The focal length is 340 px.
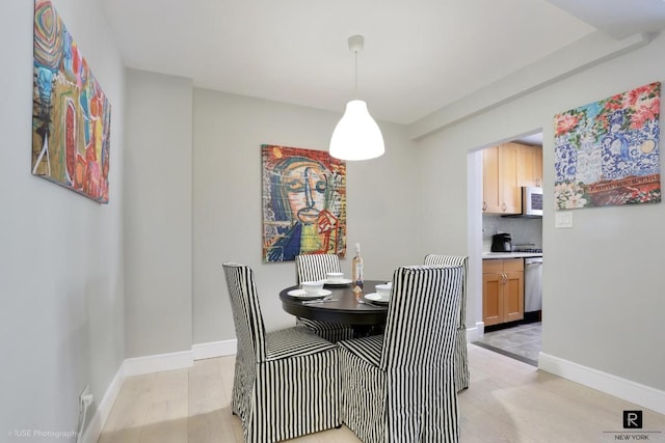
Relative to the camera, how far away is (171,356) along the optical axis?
2.81 metres

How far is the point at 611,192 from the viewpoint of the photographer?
2283 millimetres

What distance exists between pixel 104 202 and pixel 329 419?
6.02ft

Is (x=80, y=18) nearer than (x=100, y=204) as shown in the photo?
Yes

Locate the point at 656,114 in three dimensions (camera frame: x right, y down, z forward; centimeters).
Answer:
(199, -66, 207)

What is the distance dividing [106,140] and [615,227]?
3.34 meters

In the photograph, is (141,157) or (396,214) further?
(396,214)

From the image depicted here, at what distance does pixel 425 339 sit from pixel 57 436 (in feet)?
5.14

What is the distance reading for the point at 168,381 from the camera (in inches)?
101

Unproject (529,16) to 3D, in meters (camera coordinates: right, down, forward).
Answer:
(1.25, -1.30, 2.13)

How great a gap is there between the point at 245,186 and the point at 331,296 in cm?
164

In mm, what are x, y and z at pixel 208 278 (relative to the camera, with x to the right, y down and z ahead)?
(-1148, 528, 3105)

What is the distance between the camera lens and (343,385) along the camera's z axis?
6.28 feet

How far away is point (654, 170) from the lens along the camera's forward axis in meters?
2.08

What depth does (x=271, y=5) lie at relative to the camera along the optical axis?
2020mm

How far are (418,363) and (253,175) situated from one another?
2368 millimetres

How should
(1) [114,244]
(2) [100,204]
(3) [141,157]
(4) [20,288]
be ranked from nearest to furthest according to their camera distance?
(4) [20,288] < (2) [100,204] < (1) [114,244] < (3) [141,157]

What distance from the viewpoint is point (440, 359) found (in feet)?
5.47

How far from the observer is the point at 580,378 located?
2441mm

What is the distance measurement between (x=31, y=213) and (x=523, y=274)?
4565 millimetres

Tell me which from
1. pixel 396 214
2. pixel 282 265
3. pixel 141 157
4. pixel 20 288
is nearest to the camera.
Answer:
pixel 20 288

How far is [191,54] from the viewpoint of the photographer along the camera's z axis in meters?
2.56

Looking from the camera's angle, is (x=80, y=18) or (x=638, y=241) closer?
(x=80, y=18)
